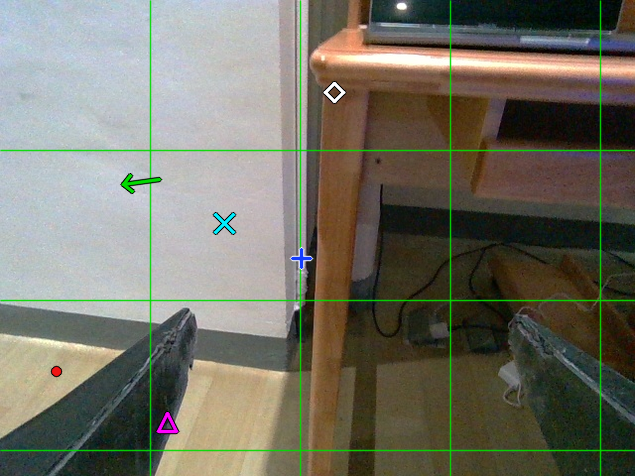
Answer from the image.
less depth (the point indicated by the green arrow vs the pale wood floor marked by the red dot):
the point indicated by the green arrow
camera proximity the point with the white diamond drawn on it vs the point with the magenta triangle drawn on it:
the point with the magenta triangle drawn on it
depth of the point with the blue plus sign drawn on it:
898 mm
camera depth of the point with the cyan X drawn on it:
790 mm
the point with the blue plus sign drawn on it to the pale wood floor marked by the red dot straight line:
691 mm
